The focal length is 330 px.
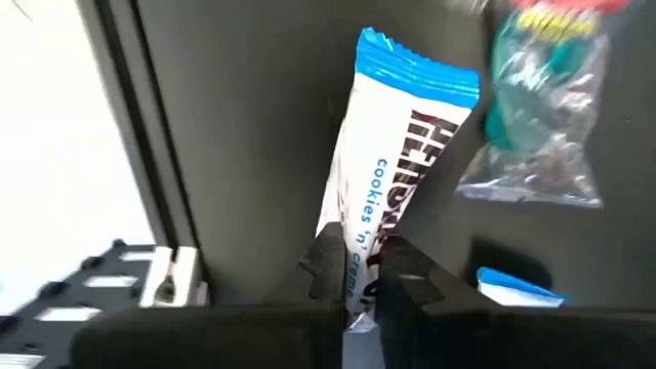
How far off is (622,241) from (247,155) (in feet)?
0.439

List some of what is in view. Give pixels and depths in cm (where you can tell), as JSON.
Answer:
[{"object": "blue-and-white bar", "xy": [401, 174], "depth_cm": 7.2}, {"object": "clear-wrapped sweet", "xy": [533, 103]}]

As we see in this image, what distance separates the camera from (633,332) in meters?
0.035

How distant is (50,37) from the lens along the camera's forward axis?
274 millimetres

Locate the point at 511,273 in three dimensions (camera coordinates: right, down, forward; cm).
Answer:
(6.8, 3.3, 12.2)

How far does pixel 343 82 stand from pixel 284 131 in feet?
0.088

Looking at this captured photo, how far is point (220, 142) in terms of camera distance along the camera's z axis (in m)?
0.123

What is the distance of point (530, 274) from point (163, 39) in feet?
0.505

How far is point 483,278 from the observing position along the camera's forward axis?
117 millimetres

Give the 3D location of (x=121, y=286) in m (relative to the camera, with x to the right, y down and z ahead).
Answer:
(-0.175, 0.088, 0.283)

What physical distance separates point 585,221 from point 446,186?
0.048 metres

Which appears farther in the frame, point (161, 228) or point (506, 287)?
point (161, 228)

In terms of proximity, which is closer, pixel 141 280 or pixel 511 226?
pixel 511 226

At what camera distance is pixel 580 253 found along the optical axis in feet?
0.381

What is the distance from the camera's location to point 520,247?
4.65 inches

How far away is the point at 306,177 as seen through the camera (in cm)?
12.4

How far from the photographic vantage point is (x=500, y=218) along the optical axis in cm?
11.5

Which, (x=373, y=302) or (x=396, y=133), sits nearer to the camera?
(x=396, y=133)
